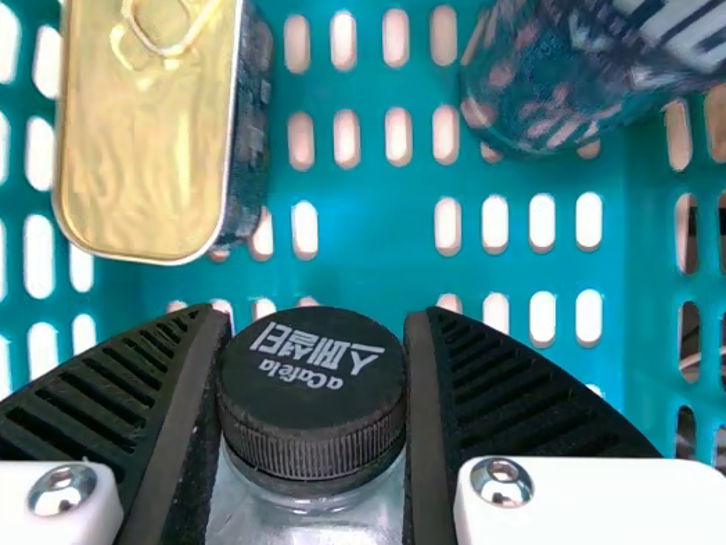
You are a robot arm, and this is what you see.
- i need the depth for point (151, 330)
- 11.0 centimetres or so.
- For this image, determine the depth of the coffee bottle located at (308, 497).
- It's about 10.0 centimetres away.
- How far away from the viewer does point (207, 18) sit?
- Approximately 15.9 centimetres.
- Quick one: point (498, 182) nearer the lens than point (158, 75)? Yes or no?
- No
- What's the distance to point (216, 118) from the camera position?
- Maybe 16.2 centimetres.
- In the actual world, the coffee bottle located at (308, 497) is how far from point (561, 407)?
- About 4.8 centimetres, straight-line.
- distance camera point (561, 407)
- 8.9 centimetres.
